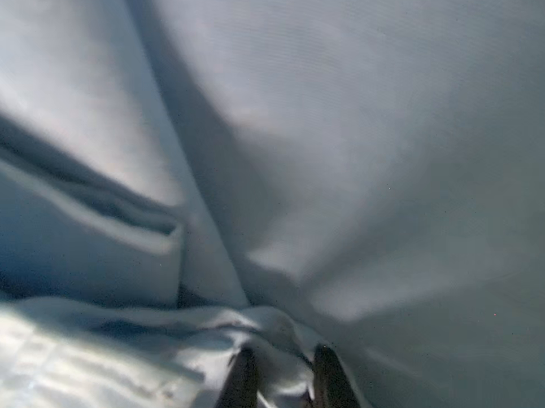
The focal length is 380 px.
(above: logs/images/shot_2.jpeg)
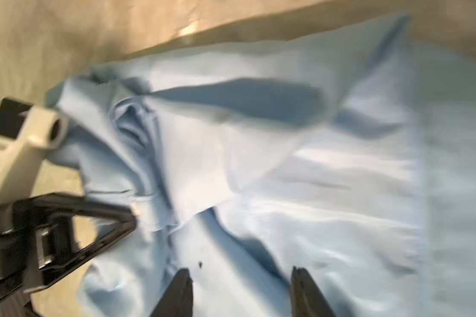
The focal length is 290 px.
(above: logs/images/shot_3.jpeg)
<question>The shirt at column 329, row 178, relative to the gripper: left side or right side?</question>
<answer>right</answer>
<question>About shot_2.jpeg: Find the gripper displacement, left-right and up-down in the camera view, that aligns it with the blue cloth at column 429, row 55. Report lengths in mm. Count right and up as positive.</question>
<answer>[+26, +73]</answer>
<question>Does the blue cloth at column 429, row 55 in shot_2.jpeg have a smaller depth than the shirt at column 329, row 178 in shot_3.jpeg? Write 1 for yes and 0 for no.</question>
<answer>1</answer>
